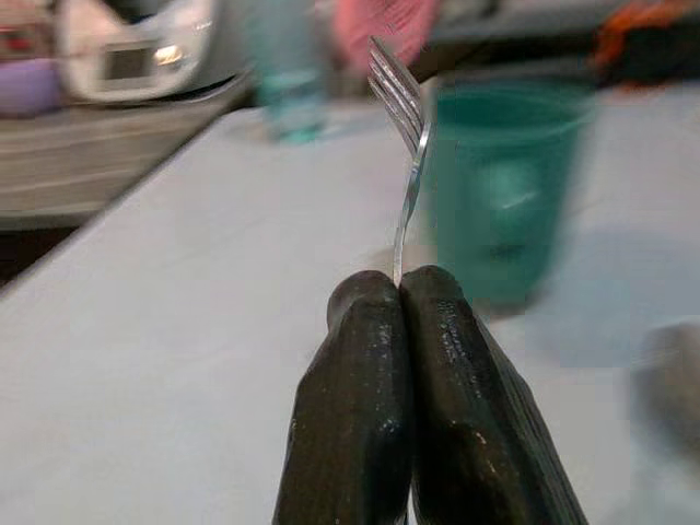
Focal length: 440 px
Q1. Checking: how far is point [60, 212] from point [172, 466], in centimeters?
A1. 34 cm

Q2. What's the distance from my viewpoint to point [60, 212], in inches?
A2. 16 in

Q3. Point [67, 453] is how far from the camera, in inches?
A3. 7 in

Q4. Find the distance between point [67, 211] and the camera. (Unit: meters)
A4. 0.42 m

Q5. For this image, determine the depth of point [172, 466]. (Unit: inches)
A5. 7 in

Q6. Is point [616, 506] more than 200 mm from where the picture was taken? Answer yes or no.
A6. no

